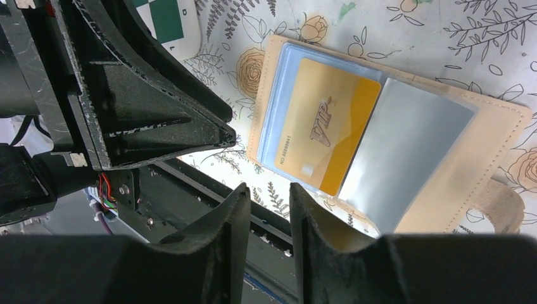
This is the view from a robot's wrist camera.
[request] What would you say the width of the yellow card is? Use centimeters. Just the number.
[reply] 5.4
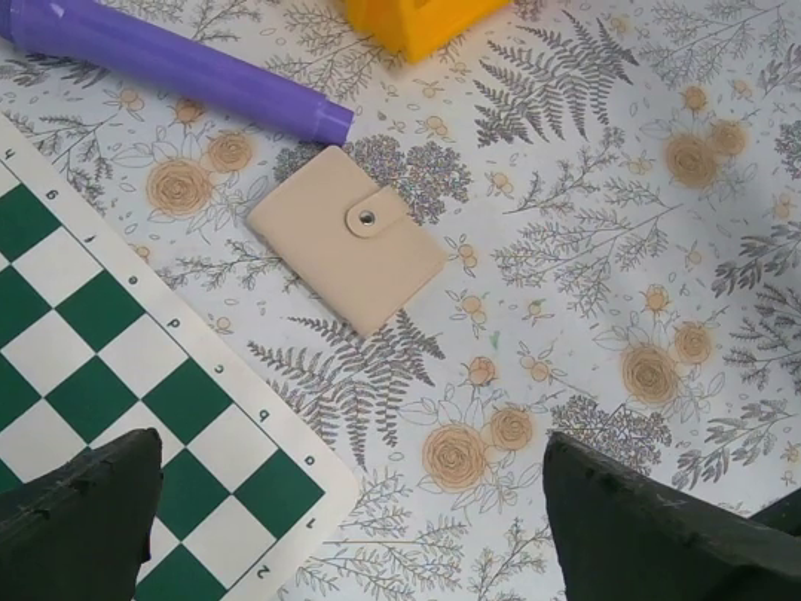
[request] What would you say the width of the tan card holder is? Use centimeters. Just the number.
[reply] 10.4
